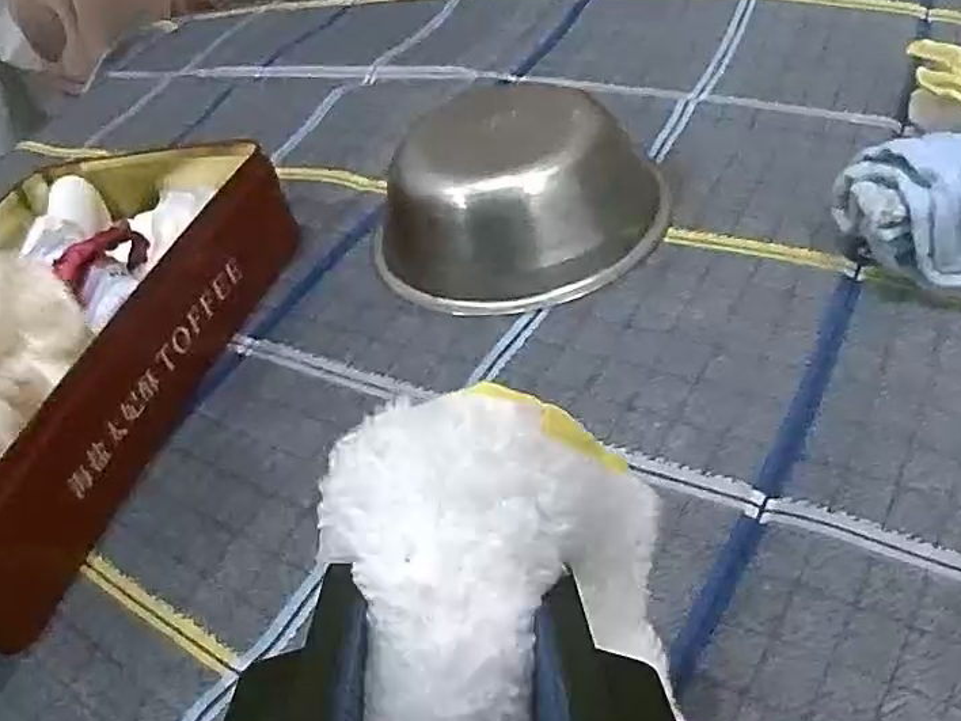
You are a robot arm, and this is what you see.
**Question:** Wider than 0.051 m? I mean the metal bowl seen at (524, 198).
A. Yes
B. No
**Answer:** A. Yes

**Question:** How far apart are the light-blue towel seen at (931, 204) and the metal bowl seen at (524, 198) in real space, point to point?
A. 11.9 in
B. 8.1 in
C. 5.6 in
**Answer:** C. 5.6 in

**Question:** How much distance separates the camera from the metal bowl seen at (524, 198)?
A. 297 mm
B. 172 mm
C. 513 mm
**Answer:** A. 297 mm

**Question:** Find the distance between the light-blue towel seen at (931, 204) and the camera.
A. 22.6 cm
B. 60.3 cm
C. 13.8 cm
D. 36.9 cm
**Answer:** A. 22.6 cm

